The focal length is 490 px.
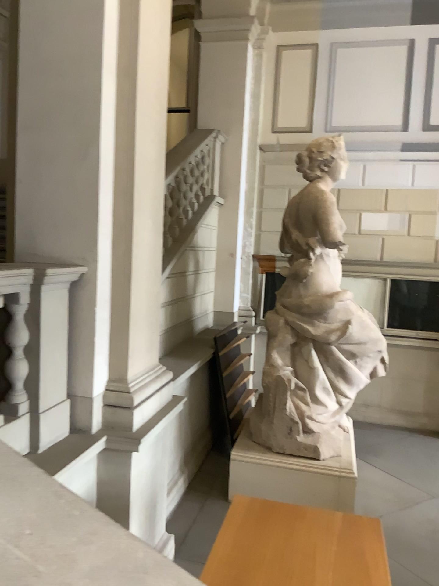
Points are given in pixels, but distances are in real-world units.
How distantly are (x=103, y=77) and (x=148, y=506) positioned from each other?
9.59ft

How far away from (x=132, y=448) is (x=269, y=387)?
2.10m

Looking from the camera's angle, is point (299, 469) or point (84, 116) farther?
point (299, 469)

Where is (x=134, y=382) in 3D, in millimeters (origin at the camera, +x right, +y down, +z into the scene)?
(-539, 616, 3141)

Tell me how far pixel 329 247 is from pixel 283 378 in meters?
1.35

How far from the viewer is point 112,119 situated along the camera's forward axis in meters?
2.94

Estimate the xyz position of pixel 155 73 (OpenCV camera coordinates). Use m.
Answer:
(-0.41, -1.38, 3.16)

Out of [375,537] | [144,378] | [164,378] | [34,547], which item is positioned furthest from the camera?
[164,378]

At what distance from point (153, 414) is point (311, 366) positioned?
2001 millimetres

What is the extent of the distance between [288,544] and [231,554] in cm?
29

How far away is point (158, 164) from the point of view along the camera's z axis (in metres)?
3.10

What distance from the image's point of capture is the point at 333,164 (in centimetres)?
494

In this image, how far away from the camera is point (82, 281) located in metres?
2.94

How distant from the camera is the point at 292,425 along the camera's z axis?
4727 mm

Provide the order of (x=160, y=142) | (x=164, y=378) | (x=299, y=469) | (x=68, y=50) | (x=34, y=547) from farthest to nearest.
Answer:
1. (x=299, y=469)
2. (x=164, y=378)
3. (x=160, y=142)
4. (x=68, y=50)
5. (x=34, y=547)

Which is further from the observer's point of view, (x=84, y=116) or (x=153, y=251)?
(x=153, y=251)

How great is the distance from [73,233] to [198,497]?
3094 millimetres

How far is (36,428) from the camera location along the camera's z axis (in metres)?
2.69

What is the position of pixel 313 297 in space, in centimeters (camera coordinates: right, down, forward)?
(93, 11, 479)

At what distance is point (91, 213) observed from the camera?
2.91m

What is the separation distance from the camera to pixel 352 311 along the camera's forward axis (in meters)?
4.84

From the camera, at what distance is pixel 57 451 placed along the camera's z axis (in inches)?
108

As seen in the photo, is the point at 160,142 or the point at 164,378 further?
the point at 164,378
